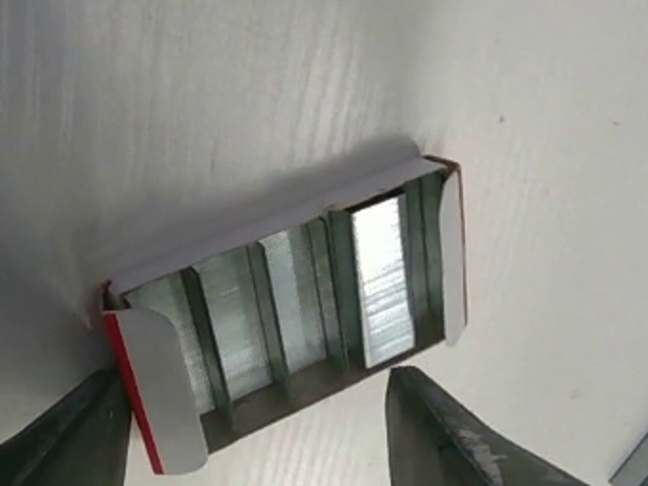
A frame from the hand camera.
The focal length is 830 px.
Question: hey which is further back, the open box at (284, 303) or the point at (544, 265)
Answer: The point at (544, 265)

Question: hey which is further back, the point at (283, 401) or the point at (18, 351)
Answer: The point at (283, 401)

Question: hey which is further back, the point at (138, 40) or the point at (546, 260)
Answer: The point at (546, 260)

Question: hey which is further back, the point at (128, 46) or the point at (313, 294)
Answer: The point at (313, 294)

